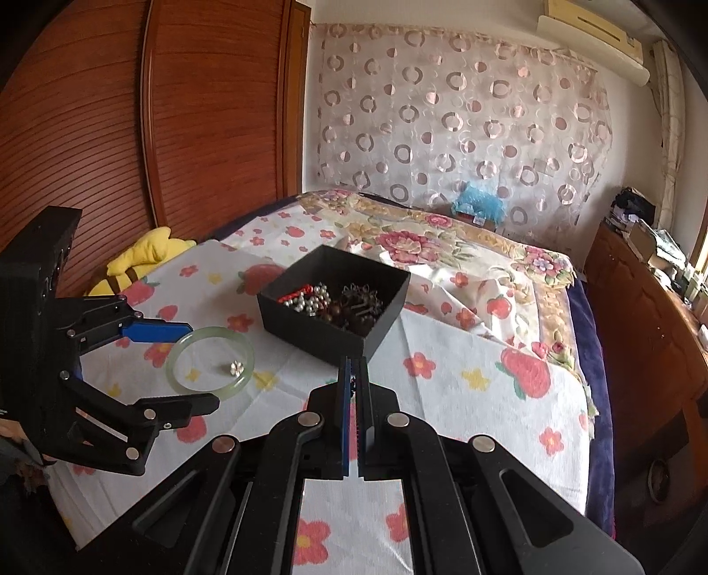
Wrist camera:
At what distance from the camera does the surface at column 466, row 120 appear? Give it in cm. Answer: ~147 centimetres.
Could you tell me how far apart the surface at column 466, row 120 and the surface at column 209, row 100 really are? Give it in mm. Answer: ~1597 millimetres.
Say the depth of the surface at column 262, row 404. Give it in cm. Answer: ~23 centimetres.
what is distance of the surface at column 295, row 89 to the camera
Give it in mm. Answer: ~1654 millimetres.
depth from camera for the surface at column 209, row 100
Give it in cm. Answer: ~71 centimetres.
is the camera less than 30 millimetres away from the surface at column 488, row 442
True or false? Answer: False.
